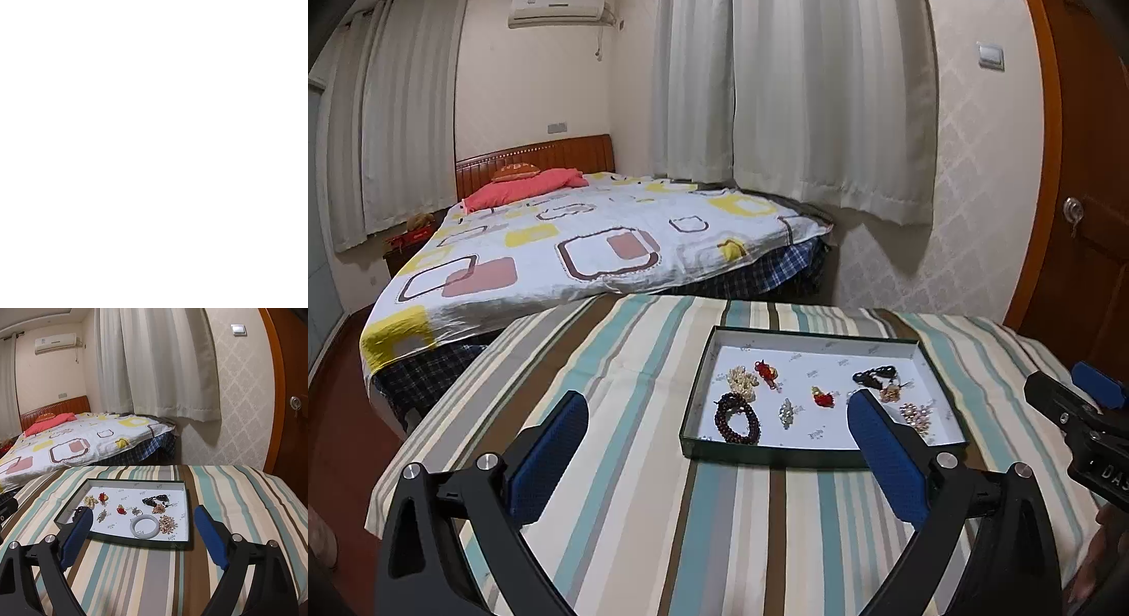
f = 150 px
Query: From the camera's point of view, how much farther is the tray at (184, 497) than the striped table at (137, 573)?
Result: 7.1 inches
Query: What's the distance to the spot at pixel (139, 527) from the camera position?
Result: 12.6 inches
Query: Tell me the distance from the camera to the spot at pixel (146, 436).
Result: 39.1 inches
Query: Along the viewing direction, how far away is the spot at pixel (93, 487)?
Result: 18.6 inches
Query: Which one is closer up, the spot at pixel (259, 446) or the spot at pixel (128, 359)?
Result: the spot at pixel (259, 446)
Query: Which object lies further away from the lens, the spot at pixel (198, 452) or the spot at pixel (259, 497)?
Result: the spot at pixel (198, 452)
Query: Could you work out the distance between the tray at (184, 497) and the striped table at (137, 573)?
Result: 9.5 inches
